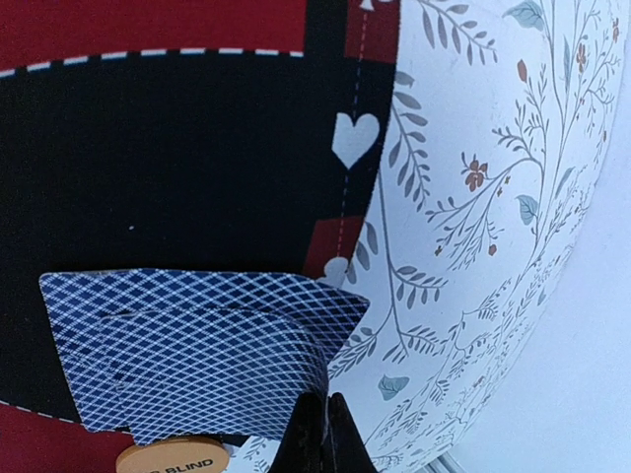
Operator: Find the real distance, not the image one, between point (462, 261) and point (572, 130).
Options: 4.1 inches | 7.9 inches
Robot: 4.1 inches
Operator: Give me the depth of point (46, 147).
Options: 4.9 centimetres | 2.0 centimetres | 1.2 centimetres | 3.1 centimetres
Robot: 4.9 centimetres
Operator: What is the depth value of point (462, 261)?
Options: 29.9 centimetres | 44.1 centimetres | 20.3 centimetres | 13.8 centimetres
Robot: 13.8 centimetres
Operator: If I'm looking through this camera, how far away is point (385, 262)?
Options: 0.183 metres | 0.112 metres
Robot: 0.112 metres
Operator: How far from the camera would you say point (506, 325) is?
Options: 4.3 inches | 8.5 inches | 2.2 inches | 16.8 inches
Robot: 8.5 inches
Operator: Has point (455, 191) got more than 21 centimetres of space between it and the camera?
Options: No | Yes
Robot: No
